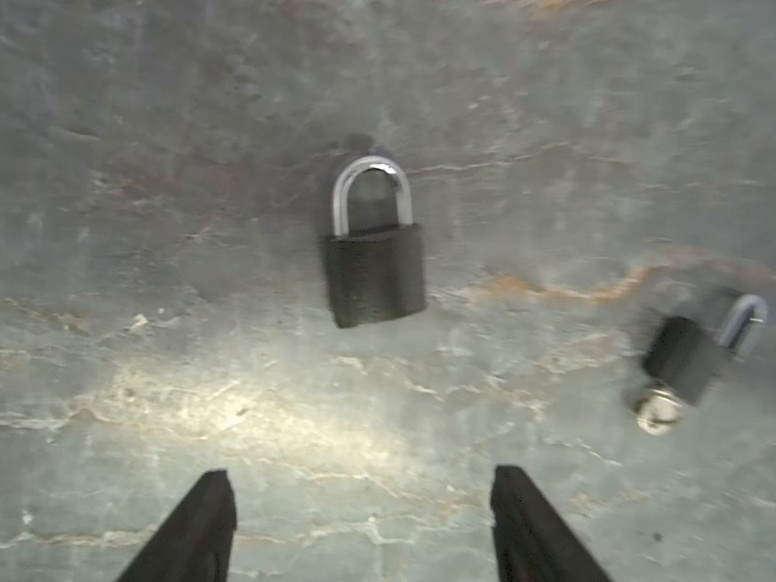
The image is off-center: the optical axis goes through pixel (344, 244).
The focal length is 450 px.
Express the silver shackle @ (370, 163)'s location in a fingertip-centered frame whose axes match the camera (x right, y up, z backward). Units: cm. (0.6, 7.6, -5.6)
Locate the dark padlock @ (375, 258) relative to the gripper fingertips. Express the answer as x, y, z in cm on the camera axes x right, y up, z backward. (0.7, 4.6, -5.1)
